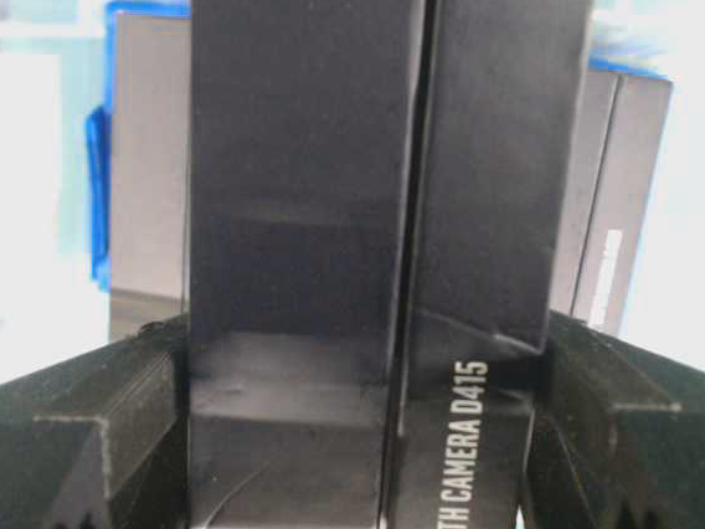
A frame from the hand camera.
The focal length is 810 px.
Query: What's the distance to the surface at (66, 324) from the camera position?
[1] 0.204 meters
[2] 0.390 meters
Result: 2
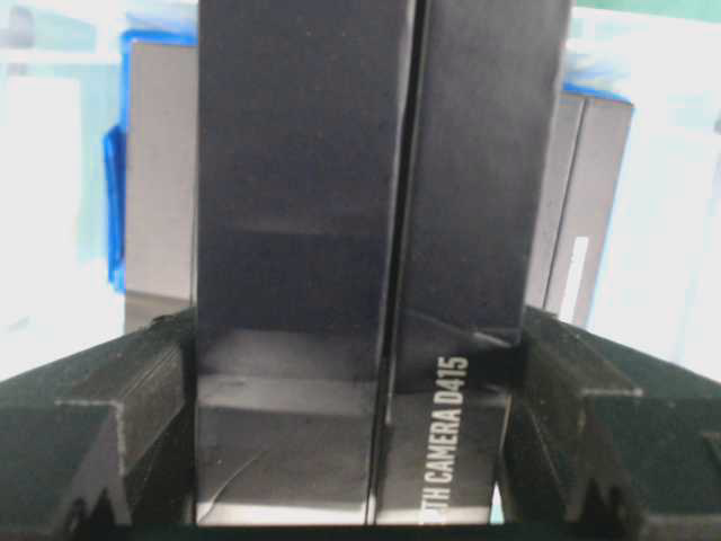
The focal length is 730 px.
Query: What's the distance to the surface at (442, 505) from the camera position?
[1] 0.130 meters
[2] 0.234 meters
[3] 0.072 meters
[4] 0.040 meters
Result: 1
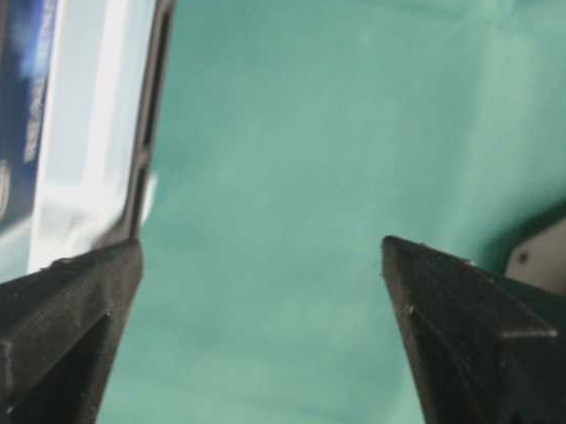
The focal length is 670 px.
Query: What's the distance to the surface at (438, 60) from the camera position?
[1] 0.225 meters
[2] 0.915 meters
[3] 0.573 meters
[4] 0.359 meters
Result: 4
